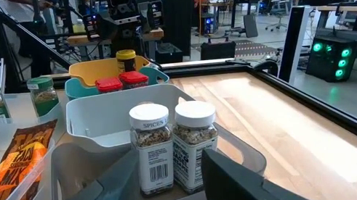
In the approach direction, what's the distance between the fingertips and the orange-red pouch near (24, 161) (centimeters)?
15.2 centimeters.
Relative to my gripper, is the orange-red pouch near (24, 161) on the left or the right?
Left.
